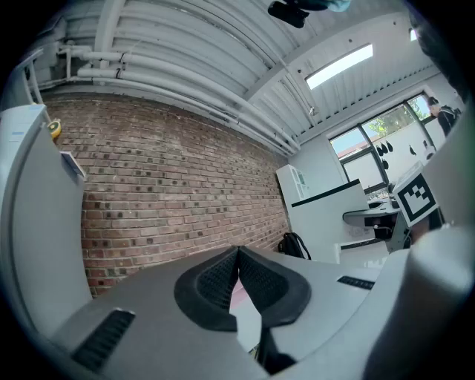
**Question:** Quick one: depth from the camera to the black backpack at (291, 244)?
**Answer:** 114.3 cm

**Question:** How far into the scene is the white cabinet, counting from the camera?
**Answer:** 166.3 cm

